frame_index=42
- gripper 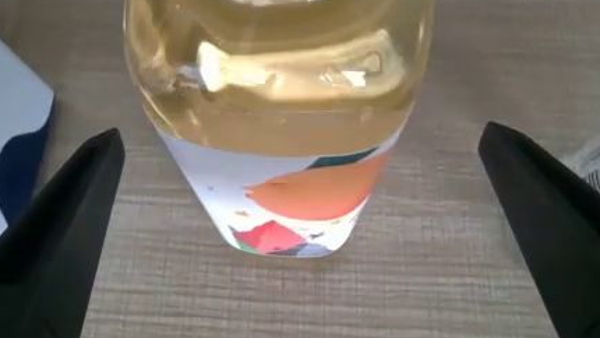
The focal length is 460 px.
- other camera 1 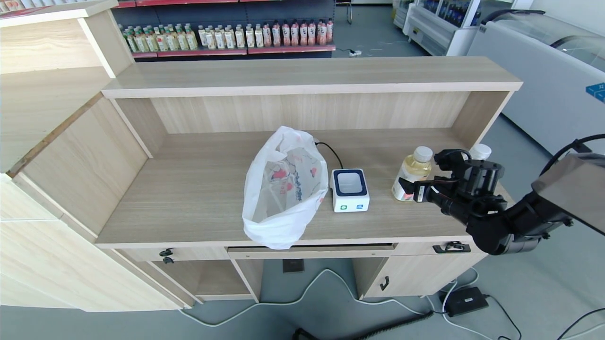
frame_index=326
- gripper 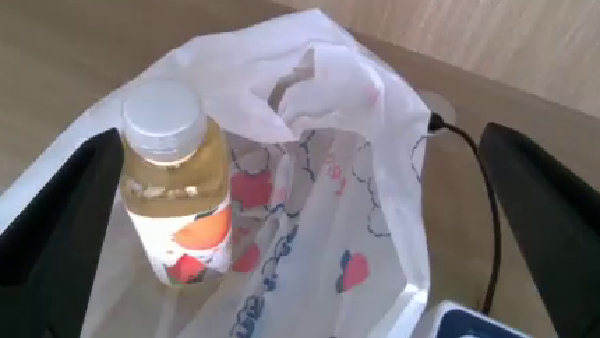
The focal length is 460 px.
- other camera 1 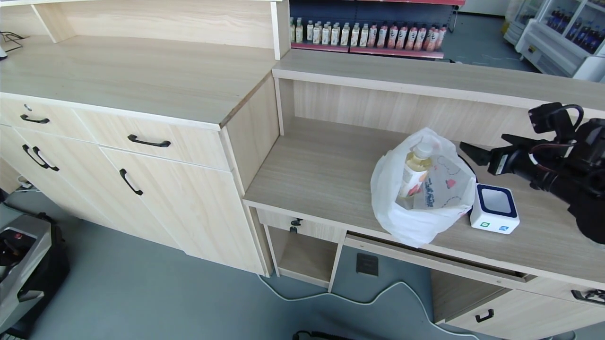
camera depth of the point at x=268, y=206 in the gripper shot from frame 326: 36.3cm
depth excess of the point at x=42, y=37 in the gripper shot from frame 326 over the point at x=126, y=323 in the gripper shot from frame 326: 17.5cm
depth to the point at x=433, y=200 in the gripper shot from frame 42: 20.6cm
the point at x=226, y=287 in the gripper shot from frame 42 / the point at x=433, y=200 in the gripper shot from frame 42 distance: 9.9cm
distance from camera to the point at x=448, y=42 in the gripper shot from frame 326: 47.2cm
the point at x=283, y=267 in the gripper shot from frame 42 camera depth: 19.3cm
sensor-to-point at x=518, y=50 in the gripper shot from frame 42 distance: 23.8cm
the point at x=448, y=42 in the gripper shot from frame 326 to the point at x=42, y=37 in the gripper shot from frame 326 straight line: 44.1cm
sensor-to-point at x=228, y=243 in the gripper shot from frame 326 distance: 30.6cm
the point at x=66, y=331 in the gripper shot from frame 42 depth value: 7.8cm
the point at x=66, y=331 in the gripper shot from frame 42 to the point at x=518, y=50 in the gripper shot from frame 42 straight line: 23.9cm
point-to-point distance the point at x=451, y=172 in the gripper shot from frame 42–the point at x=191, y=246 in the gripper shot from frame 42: 12.2cm
